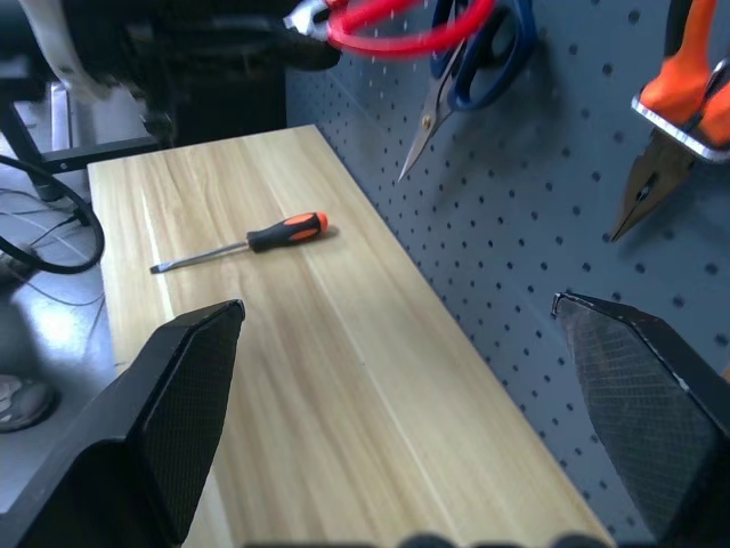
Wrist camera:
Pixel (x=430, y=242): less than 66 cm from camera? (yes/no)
Yes

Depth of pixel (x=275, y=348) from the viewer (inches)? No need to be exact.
16 in

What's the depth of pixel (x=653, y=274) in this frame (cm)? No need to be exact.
23 cm

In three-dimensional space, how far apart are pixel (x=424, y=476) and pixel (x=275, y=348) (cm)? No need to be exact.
16 cm

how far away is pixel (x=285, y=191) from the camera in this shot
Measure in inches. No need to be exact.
21 in

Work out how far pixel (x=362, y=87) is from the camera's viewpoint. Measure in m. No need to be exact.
0.48 m

